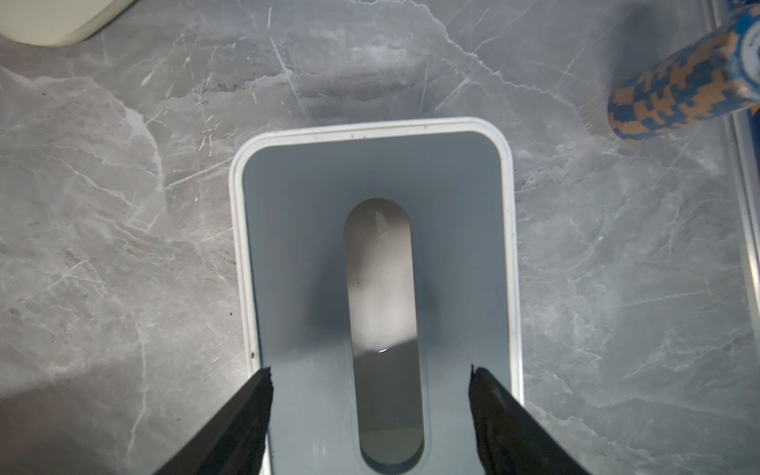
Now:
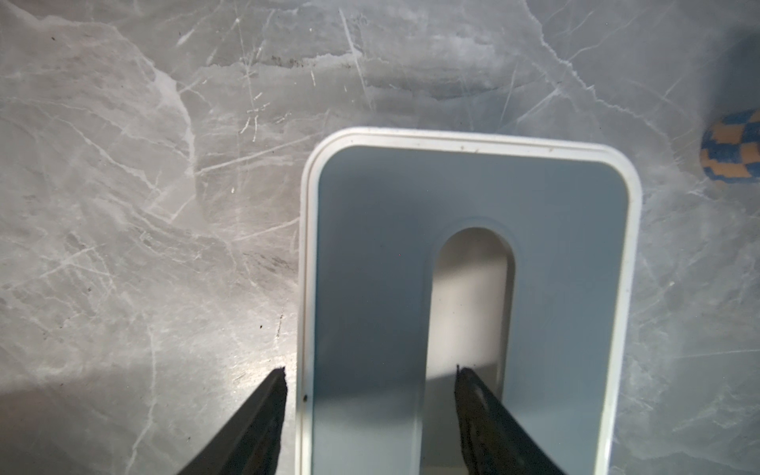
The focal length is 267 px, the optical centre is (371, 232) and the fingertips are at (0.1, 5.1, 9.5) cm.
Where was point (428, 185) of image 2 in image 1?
[329, 170]
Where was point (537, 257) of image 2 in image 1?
[430, 217]
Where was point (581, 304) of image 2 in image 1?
[472, 252]
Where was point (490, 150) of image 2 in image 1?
[375, 135]
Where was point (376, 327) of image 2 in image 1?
[302, 294]
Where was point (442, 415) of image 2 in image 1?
[370, 380]
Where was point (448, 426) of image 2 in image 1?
[378, 390]
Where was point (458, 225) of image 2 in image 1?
[358, 198]
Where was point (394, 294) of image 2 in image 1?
[313, 263]
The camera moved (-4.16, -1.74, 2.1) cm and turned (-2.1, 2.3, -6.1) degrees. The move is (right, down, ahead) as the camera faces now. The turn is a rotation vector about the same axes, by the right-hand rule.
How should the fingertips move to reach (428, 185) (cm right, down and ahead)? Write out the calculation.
In image 1: (329, 170)
Lens distortion: small
Without the rotation = (329, 170) rotated by (2.1, -2.3, 6.1) degrees = (325, 154)
Parallax in x = 325 - 428 = -103 px
Pixels from centre = 325 - 371 = -46 px
Depth = (focal length · move right - pixels from centre · move ahead) / parallax = (267 · (-4.16) - (-46) · 2.1) / (-103) = (-1110.72 - (-96.6)) / (-103) = -1014.12 / (-103) = 9.8 cm
Right of the camera = (x - centre x) · depth / focal length = (428 - 371) · 9.8 / 267 = 2.1 cm
Down from the camera = (y - centre y) · depth / focal length = (185 - 232) · 9.8 / 267 = -1.7 cm
Offset = (right, down, depth) - fingertips = (2.1, -1.7, 9.8) - (0.1, 5.1, 9.5) = (2.0, -6.8, 0.3) cm
Is that point where the fingertips would close? no
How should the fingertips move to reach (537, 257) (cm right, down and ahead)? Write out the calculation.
In image 1: (430, 217)
Lens distortion: small
Without the rotation = (430, 217) rotated by (2.1, -2.3, 6.1) degrees = (421, 213)
Parallax in x = 421 - 537 = -116 px
Pixels from centre = 421 - 371 = 50 px
Depth = (focal length · move right - pixels from centre · move ahead) / parallax = (267 · (-4.16) - 50 · 2.1) / (-116) = (-1110.72 - 105) / (-116) = -1215.72 / (-116) = 10.5 cm
Right of the camera = (x - centre x) · depth / focal length = (537 - 371) · 10.5 / 267 = 6.5 cm
Down from the camera = (y - centre y) · depth / focal length = (257 - 232) · 10.5 / 267 = 1.0 cm
Offset = (right, down, depth) - fingertips = (6.5, 1.0, 10.5) - (0.1, 5.1, 9.5) = (6.4, -4.1, 1.0) cm
Is that point where the fingertips would close? no
